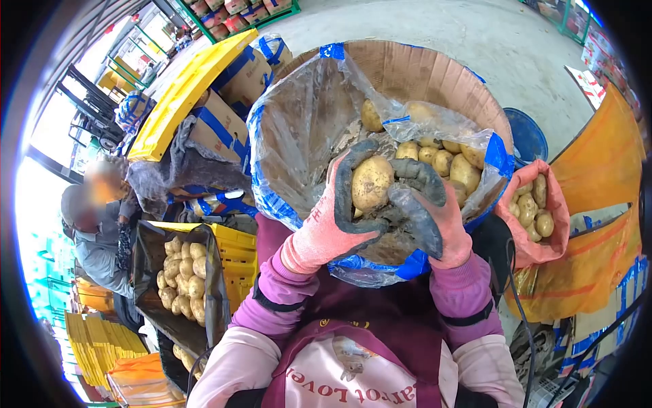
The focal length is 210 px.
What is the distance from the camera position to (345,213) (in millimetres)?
233

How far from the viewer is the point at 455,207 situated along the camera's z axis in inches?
8.50

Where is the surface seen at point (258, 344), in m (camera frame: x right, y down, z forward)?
(-0.116, 0.204, 0.246)

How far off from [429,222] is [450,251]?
0.051 meters

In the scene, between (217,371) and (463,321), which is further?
(463,321)

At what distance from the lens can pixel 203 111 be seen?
481 millimetres

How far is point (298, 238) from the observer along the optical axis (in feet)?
0.801

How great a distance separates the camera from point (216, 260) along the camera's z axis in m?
0.433

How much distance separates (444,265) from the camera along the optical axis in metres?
0.225

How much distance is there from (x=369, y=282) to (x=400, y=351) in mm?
108

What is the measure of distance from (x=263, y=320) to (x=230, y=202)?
579mm

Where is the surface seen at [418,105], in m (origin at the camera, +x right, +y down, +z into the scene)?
(0.193, -0.238, 0.424)

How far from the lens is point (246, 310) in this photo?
0.279 metres

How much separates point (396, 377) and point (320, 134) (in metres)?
0.512

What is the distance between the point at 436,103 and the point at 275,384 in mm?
621

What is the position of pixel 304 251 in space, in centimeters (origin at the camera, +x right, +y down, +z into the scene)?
(-3.8, 5.1, 23.8)

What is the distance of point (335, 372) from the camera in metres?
0.195

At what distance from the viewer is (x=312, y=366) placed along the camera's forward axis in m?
0.208

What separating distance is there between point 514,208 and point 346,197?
52.1cm
